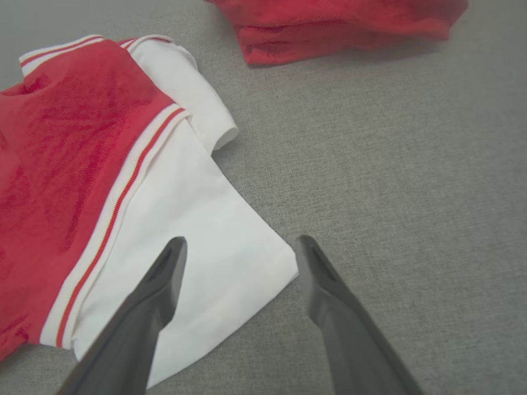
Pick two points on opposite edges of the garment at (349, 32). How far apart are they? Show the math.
Actual span ~ 14.4 cm
Edge pixels: (235, 32), (448, 32)
Apparent span = 448 - 235 = 213 px
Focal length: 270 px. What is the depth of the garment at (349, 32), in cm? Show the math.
Depth = focal length * actual span / apparent span = 270 * 14.4 / 213 = 18.3 cm
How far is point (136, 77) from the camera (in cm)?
16.6
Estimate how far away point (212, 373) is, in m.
0.13
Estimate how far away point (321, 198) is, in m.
0.15
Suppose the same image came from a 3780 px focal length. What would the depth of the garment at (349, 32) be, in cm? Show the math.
Depth = focal length * actual span / apparent span = 3780 * 14.4 / 213 = 255.5 cm
